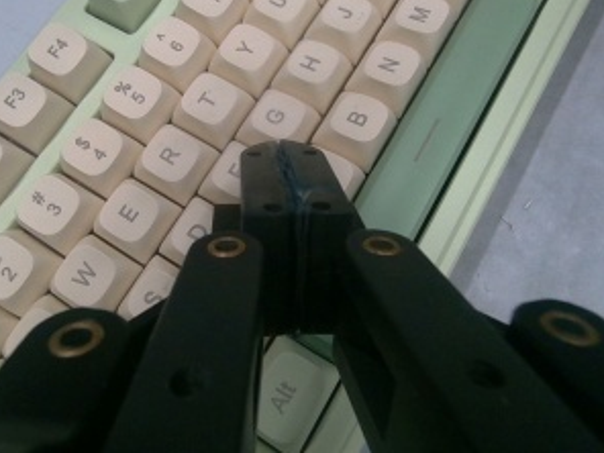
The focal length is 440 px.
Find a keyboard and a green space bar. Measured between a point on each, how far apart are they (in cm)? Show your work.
Keyboard: pixel (382, 60), depth ≈ 12.1 cm
Green space bar: pixel (396, 196), depth ≈ 11.0 cm
Offset in the image plane ≈ 3.8 cm
Depth offset = 12.1 - 11.0 = 1.1 cm
Straight-line distance = √(offset in the image plane² + depth offset²) = √(3.8² + 1.1²) = 4.0 cm
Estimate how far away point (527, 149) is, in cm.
13.8
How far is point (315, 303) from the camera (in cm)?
8.5
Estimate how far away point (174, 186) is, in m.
0.116
